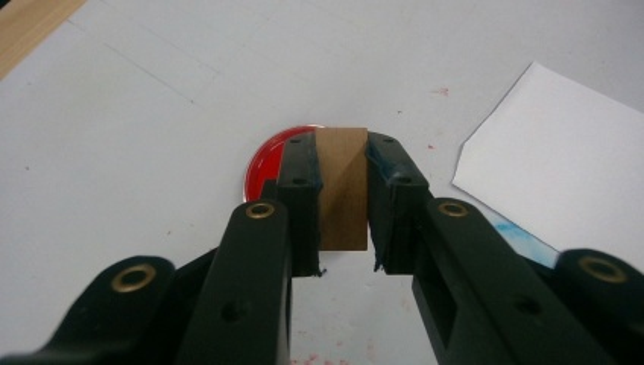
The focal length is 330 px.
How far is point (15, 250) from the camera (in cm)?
22.0
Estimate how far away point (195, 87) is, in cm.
24.8
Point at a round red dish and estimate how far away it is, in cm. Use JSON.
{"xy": [262, 171], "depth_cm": 20.7}
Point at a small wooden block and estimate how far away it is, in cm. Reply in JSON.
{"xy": [340, 142], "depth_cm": 10.1}
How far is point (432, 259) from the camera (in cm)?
7.7
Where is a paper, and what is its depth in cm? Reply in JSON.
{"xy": [550, 163], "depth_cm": 20.5}
